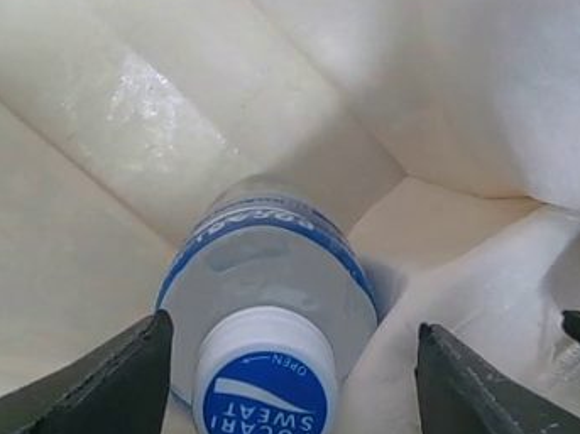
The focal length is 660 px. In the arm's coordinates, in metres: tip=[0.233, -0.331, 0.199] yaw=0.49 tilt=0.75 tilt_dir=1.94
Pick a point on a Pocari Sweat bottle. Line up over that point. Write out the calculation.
Pocari Sweat bottle: pixel (266, 294)
Going straight down, the gripper lands at: (292, 334)
Offset right in the picture: about -0.005 m
Offset up in the picture: about 0.005 m
Picture right, in the arm's axes = (cos(yaw), sin(yaw)) = (cos(0.49), sin(0.49)) = (0.882, 0.471)
Picture up, in the arm's axes = (-sin(yaw), cos(yaw)) = (-0.471, 0.882)
Move = offset right * picture right + offset up * picture up = -0.005 * (0.882, 0.471) + 0.005 * (-0.471, 0.882) = (-0.007, 0.002) m
Target = tip + move = (0.233, -0.331) + (-0.007, 0.002) = (0.226, -0.329) m
Length of the move = sqrt((-0.007)^2 + 0.002^2) = 0.007 m
Lined up to begin with (within 0.02 m)? 0.007 < 0.02, so yes
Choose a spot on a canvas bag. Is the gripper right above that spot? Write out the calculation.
Canvas bag: pixel (514, 56)
Going straight down, the gripper lands at: (292, 334)
Offset right in the picture: about 0.046 m
Offset up in the picture: about 0.061 m
Picture right, in the arm's axes = (cos(yaw), sin(yaw)) = (cos(0.49), sin(0.49)) = (0.882, 0.471)
Picture up, in the arm's axes = (-sin(yaw), cos(yaw)) = (-0.471, 0.882)
Move = offset right * picture right + offset up * picture up = 0.046 * (0.882, 0.471) + 0.061 * (-0.471, 0.882) = (0.012, 0.075) m
Target = tip + move = (0.233, -0.331) + (0.012, 0.075) = (0.245, -0.256) m
Length of the move = sqrt(0.012^2 + 0.075^2) = 0.076 m
Lined up (within 0.02 m)? 0.076 >= 0.02, so no
